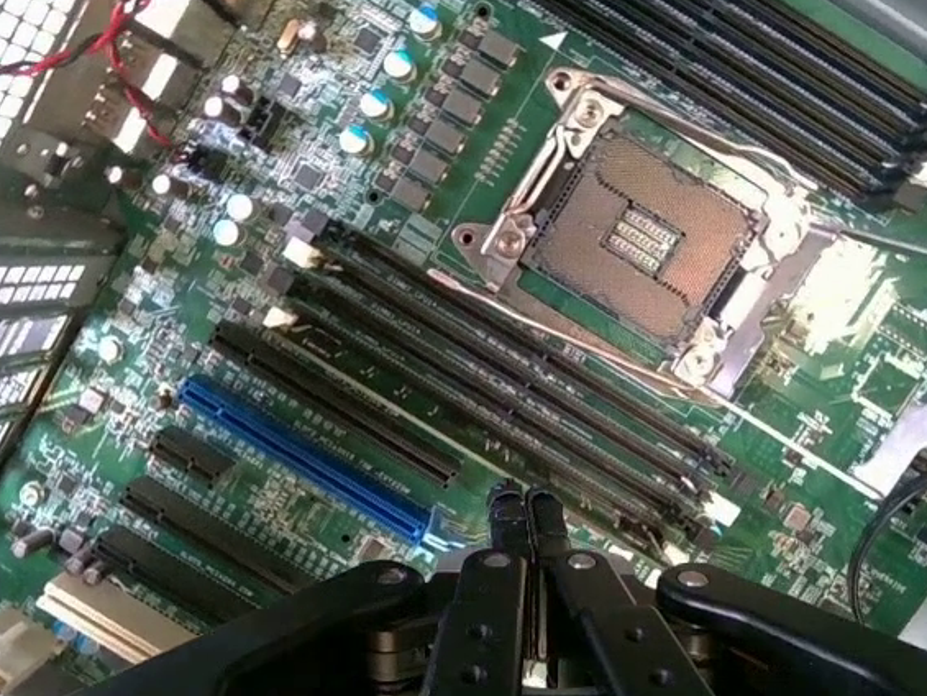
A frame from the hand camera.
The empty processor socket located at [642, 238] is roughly 5.8 cm across.
